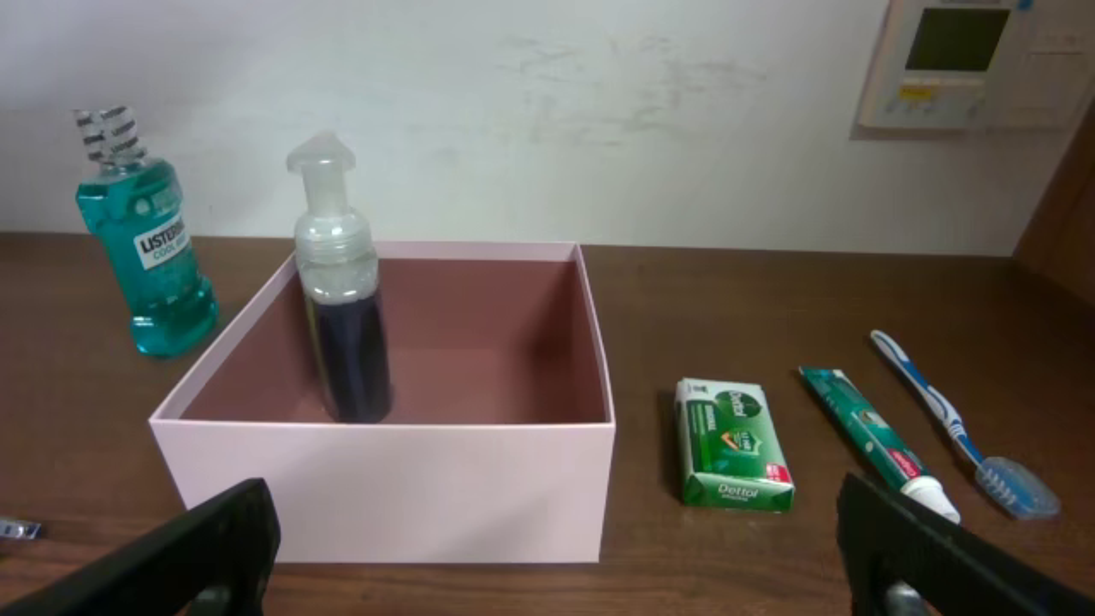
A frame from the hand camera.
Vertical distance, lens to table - 0.248 meters
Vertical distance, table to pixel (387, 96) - 0.155 meters
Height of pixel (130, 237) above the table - 0.097 meters
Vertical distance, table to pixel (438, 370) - 0.000 meters
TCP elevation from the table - 0.172 meters
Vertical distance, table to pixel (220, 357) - 0.088 meters
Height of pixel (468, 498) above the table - 0.052 meters
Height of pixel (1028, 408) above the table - 0.000 meters
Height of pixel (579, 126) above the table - 0.131 meters
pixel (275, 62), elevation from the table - 0.184 meters
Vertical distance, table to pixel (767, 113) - 0.150 meters
